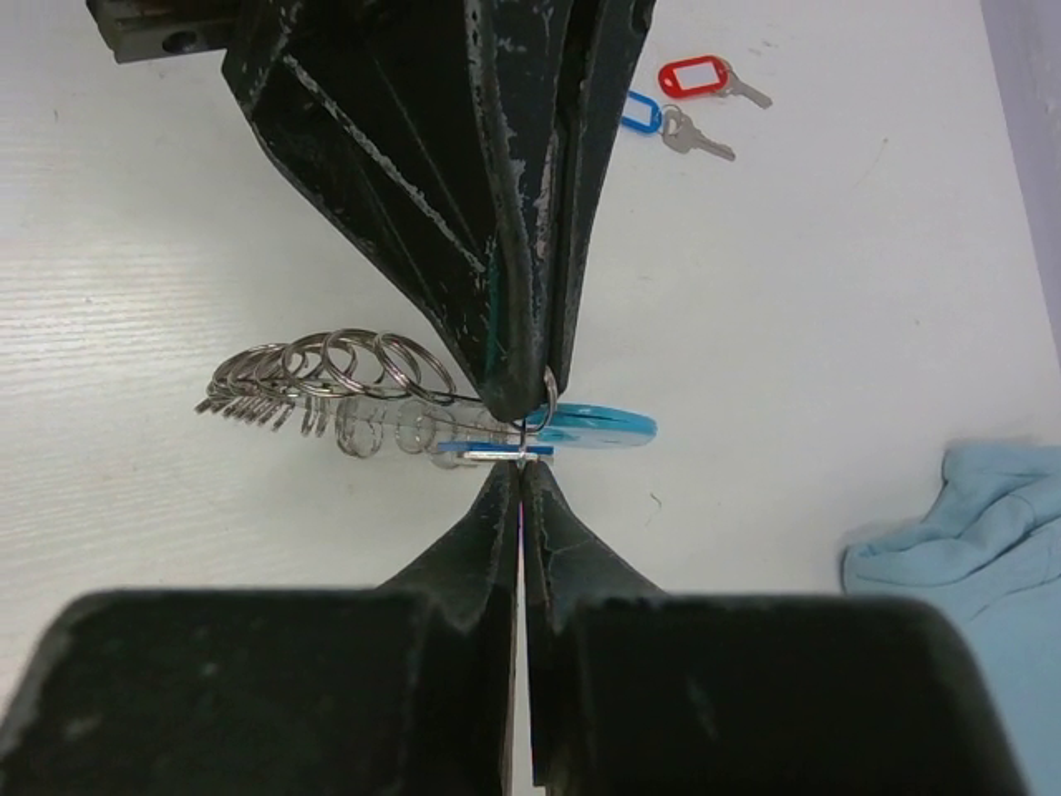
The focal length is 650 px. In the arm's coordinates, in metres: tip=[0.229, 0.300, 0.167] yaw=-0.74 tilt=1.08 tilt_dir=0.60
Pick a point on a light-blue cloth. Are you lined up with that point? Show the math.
Light-blue cloth: pixel (982, 559)
Going straight down, the gripper lands at: (387, 483)
Gap right in the picture ≈ 0.326 m
Gap up in the picture ≈ -0.043 m
Picture right, in the arm's axes = (cos(yaw), sin(yaw)) = (cos(-0.74), sin(-0.74)) = (0.738, -0.674)
Picture up, in the arm's axes = (-sin(yaw), cos(yaw)) = (0.674, 0.738)
Move = gap right × picture right + gap up × picture up = 0.326 × (0.738, -0.674) + (-0.043) × (0.674, 0.738) = (0.212, -0.251) m
New position = tip + move = (0.229, 0.300) + (0.212, -0.251) = (0.441, 0.049) m
Distance to move = √(0.212² + (-0.251)²) = 0.329 m
Lined up (within 0.02 m)? 0.329 ≥ 0.02, so no
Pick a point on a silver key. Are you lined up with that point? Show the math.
Silver key: pixel (680, 133)
Going straight down, the gripper lands at: (387, 483)
Gap right in the picture ≈ 0.165 m
Gap up in the picture ≈ 0.205 m
Picture right, in the arm's axes = (cos(yaw), sin(yaw)) = (cos(-0.74), sin(-0.74)) = (0.738, -0.674)
Picture up, in the arm's axes = (-sin(yaw), cos(yaw)) = (0.674, 0.738)
Move = gap right × picture right + gap up × picture up = 0.165 × (0.738, -0.674) + 0.205 × (0.674, 0.738) = (0.260, 0.040) m
New position = tip + move = (0.229, 0.300) + (0.260, 0.040) = (0.489, 0.340) m
Distance to move = √(0.260² + 0.040²) = 0.263 m
Lined up (within 0.02 m)? 0.263 ≥ 0.02, so no
